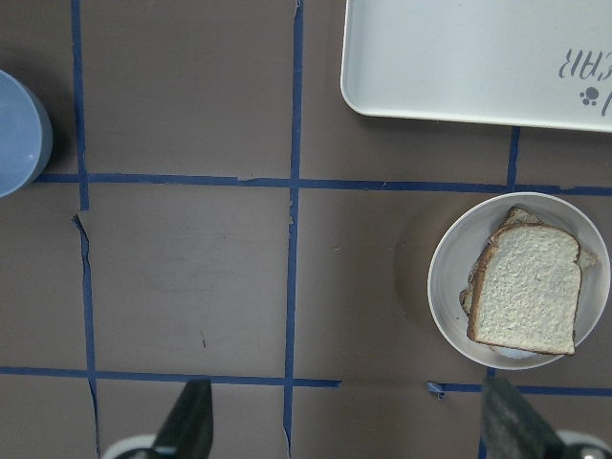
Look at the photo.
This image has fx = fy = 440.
Prompt: Estimate the distance between the fingertips and the plate at (x=462, y=244). I need it in inches. Just the number.
Response: 14.9

